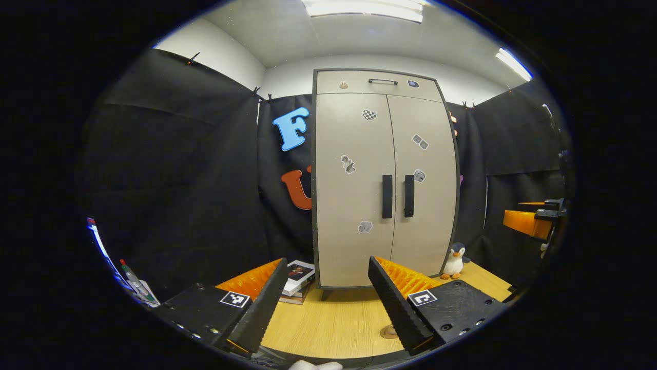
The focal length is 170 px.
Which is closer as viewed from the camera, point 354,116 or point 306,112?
point 354,116

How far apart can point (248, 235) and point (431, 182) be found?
1.006 meters

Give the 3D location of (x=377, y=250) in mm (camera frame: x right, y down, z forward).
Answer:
(163, 233, 484)

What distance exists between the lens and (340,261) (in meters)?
0.498

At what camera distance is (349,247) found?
492 mm

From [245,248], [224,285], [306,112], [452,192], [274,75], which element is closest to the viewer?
[224,285]

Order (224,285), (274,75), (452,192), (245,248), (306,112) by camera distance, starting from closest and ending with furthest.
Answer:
(224,285) < (452,192) < (245,248) < (306,112) < (274,75)

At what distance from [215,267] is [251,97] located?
47.73 inches

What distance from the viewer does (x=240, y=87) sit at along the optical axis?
2.497 ft

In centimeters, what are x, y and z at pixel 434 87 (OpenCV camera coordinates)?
(43.9, -46.7, 44.3)

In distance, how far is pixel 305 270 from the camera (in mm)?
750

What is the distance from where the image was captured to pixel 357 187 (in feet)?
1.581

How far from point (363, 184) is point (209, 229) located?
0.749 m

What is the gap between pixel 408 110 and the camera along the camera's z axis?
1.506ft

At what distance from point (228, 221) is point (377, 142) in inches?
32.99

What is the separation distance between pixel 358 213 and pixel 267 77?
1.952 m

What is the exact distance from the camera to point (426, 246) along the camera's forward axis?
1.541 ft

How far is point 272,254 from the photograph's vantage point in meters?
1.073

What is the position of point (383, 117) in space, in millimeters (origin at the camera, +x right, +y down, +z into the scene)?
(182, -257, 468)

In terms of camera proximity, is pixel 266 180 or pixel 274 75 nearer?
pixel 266 180

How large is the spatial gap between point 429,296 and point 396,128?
523mm

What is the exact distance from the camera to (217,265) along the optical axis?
624 mm

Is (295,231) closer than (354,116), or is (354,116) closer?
(354,116)
